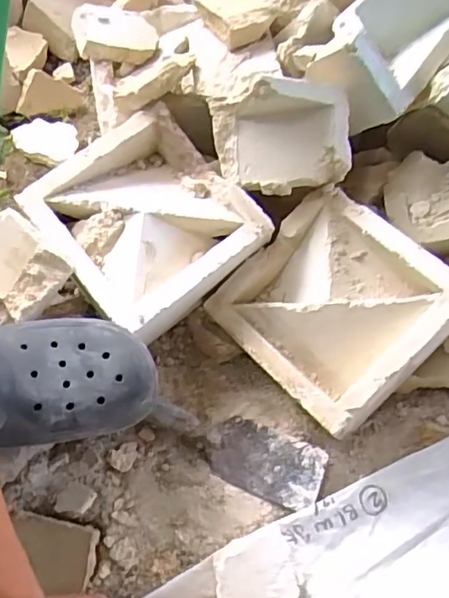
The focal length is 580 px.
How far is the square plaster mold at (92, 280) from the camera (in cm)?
63.5
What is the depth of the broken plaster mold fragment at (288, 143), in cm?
61.4
